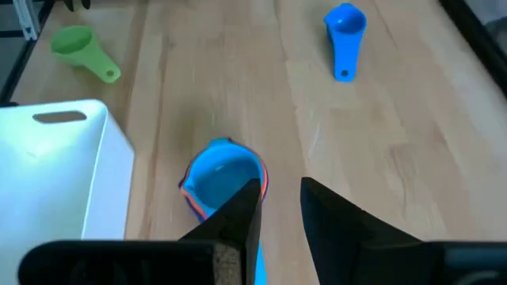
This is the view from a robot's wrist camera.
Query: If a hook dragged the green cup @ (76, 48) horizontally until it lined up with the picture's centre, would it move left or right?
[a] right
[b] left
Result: a
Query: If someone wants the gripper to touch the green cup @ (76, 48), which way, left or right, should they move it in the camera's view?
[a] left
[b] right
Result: a
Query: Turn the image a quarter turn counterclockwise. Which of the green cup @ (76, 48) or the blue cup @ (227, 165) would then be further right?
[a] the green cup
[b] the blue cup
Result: b
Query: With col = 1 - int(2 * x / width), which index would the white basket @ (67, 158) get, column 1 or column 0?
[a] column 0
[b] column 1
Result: b
